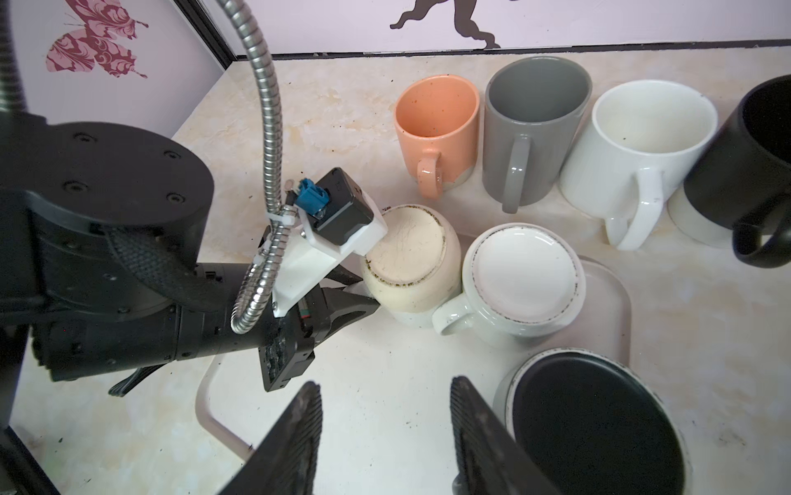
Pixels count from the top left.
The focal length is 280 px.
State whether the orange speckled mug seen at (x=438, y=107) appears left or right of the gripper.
right
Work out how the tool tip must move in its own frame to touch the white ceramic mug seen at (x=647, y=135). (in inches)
right by 9.8 inches, up by 2.0 inches, forward by 8.0 inches
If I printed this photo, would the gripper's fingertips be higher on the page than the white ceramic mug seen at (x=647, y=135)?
no
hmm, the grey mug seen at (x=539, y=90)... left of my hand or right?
right
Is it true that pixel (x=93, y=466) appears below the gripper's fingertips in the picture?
yes
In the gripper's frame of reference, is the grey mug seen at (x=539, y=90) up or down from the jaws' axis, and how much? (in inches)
up by 3.3 inches
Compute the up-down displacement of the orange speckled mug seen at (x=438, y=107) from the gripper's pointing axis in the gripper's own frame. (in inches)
up by 2.6 inches
